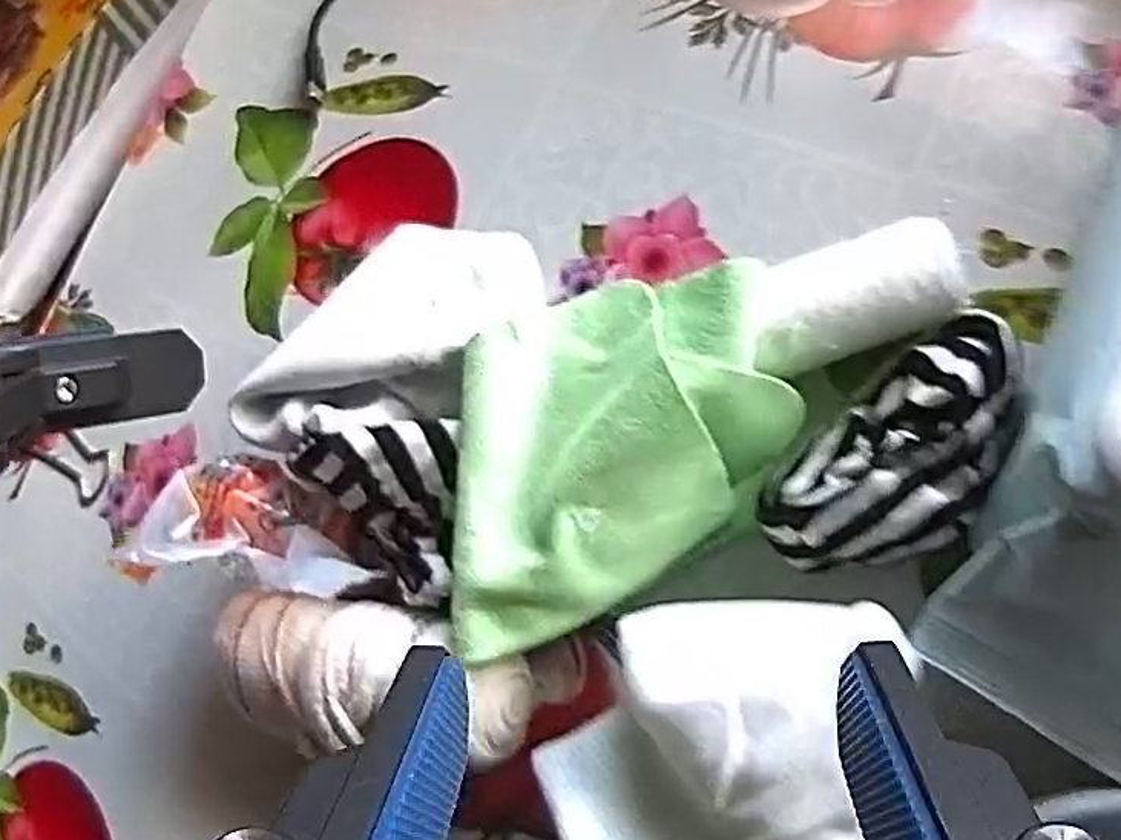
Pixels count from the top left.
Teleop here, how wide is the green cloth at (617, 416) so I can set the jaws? about 8.0 centimeters
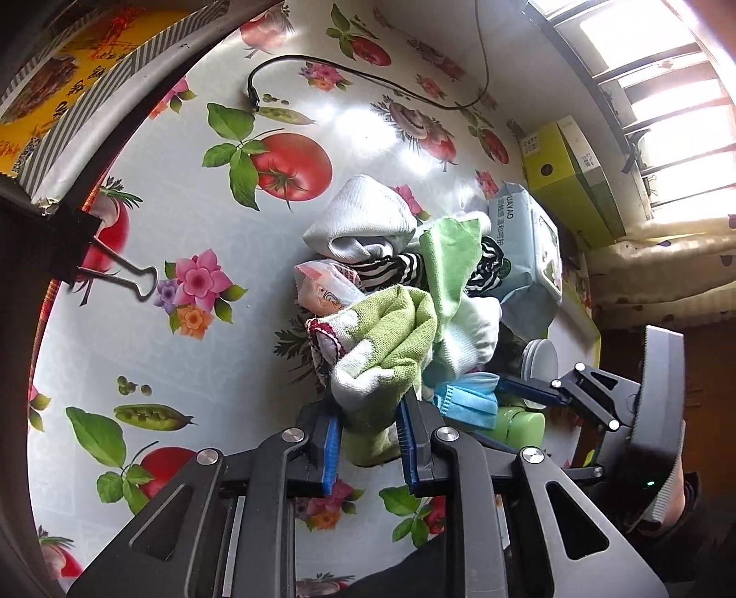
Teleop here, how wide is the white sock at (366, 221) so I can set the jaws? about 5.2 centimeters
